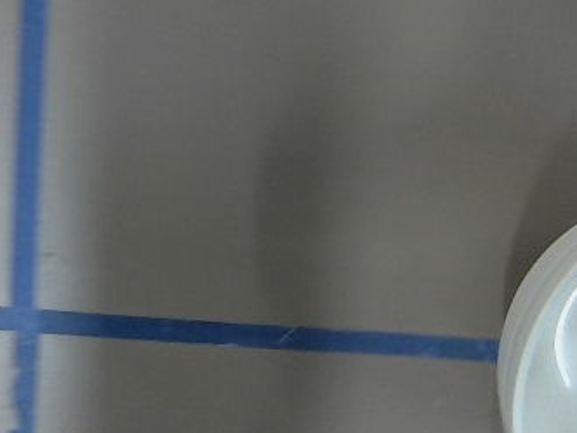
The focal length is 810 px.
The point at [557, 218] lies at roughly 14 in from the camera.
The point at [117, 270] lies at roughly 13 in from the camera.
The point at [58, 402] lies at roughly 14 in from the camera.
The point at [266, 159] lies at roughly 13 in from the camera.
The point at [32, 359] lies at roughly 14 in from the camera.
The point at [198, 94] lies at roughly 13 in from the camera.
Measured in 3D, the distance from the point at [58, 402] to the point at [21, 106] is 5 in.
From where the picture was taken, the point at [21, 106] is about 13 in away.
